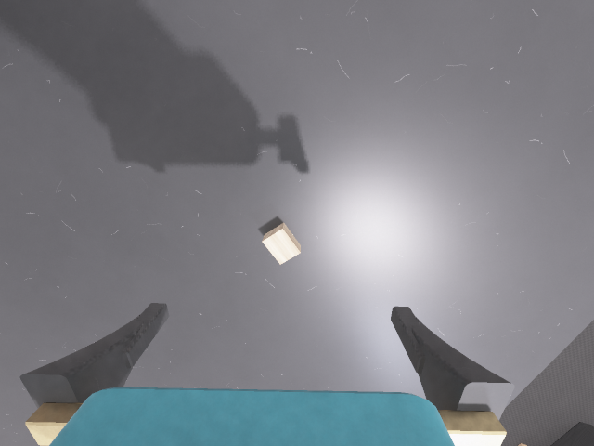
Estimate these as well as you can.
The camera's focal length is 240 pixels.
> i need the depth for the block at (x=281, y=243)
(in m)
0.218 m
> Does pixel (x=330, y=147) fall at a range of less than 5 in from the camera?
nope
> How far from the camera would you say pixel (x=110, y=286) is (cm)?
25.7 cm
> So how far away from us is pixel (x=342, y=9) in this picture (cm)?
16.8 cm
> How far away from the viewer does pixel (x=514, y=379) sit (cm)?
30.0 cm
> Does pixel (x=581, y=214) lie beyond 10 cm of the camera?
yep
